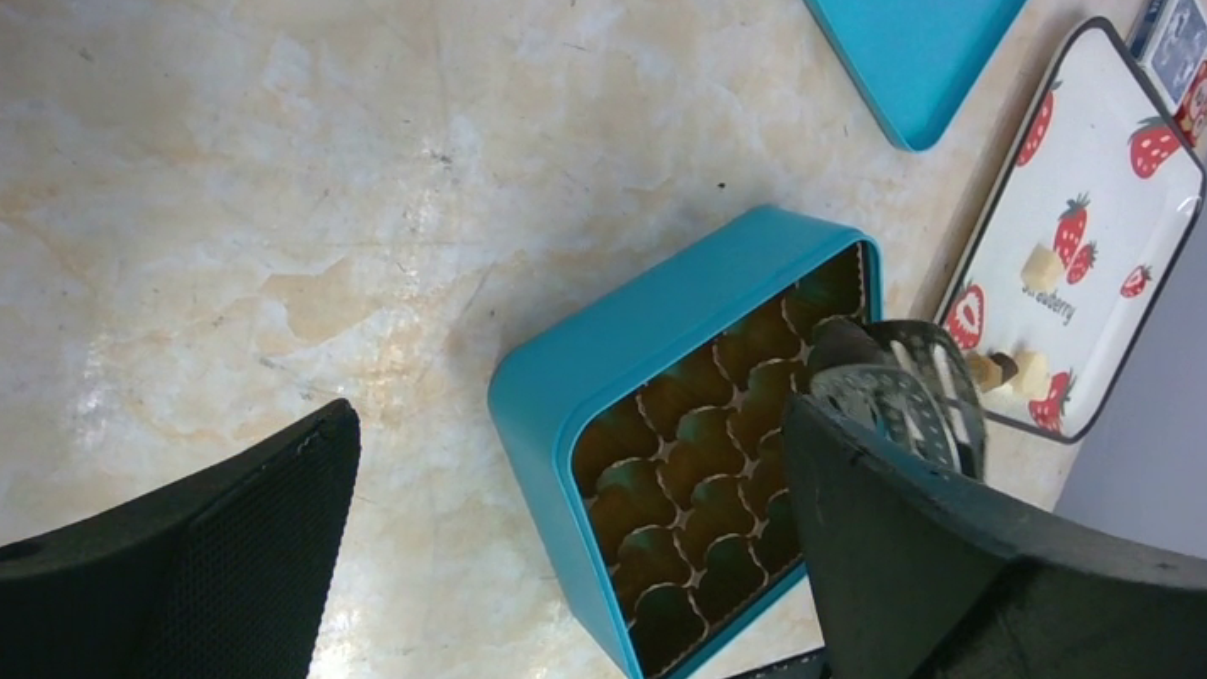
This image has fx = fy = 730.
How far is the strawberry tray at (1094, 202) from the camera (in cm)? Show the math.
Actual span ~ 26.9 cm
Edge pixels: (993, 416), (1150, 84)
Span in pixels = sqrt((1150 - 993)**2 + (416 - 84)**2) = 367 px
Distance from the camera = focal length * actual span / span in pixels = 730 * 26.9 / 367 = 53.5 cm
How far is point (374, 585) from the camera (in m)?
0.313
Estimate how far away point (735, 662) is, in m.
0.497
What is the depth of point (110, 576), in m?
0.068
